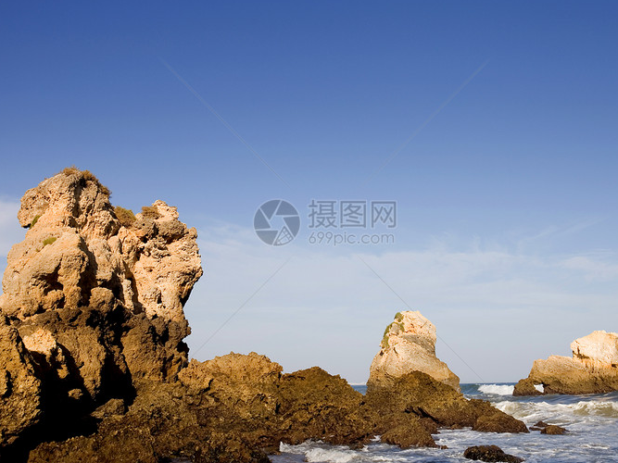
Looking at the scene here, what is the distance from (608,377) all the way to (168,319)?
136ft

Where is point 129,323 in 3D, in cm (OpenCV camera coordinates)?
(-677, 348, 2041)

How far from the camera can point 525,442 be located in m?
19.0

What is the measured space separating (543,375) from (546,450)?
122ft

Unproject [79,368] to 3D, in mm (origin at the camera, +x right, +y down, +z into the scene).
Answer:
(-6795, 4047, 16097)

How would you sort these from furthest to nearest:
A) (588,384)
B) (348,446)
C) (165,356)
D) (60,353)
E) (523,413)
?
(588,384), (523,413), (165,356), (348,446), (60,353)

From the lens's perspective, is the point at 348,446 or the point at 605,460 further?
the point at 348,446

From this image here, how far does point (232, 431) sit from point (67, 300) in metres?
6.78

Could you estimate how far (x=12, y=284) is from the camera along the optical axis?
56.3ft

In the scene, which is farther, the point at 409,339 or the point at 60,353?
the point at 409,339

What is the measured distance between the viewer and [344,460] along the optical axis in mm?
15276

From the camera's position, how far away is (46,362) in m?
13.8

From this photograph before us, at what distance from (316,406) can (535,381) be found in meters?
38.5

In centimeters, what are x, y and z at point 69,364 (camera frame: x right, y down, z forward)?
(-679, 377, 1541)

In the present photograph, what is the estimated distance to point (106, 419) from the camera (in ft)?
51.5

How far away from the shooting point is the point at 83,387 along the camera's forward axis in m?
15.8

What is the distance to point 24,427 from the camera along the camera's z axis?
10.8 metres

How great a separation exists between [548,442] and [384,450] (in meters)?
6.40

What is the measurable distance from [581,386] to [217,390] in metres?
39.6

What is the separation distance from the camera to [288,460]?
15506 mm

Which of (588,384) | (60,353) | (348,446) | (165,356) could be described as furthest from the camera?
(588,384)

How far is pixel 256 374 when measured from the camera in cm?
2209

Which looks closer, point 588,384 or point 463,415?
point 463,415
